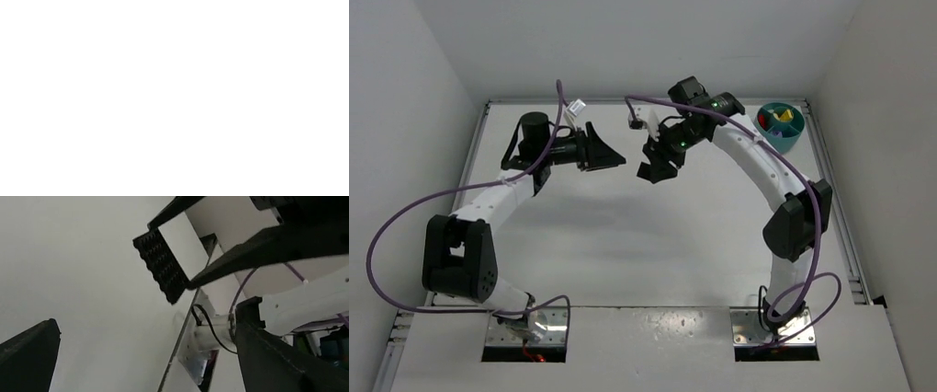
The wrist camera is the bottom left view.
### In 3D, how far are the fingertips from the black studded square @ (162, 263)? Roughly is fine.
0.08 m

